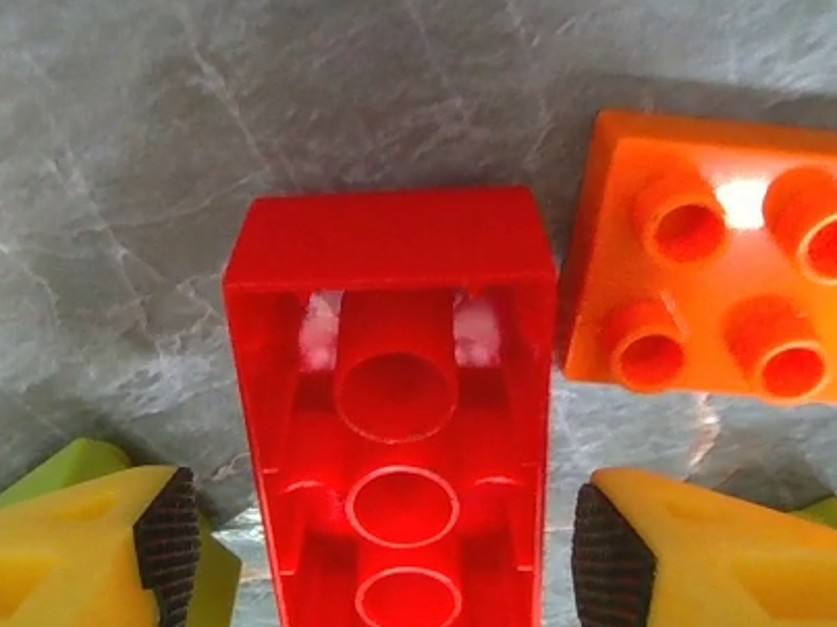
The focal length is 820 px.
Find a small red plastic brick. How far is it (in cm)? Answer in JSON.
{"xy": [391, 316], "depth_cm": 8.2}
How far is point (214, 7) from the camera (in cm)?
8.9
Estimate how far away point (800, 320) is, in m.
0.090
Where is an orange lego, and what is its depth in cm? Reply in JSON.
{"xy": [779, 264], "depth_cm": 9.0}
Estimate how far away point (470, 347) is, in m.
0.093
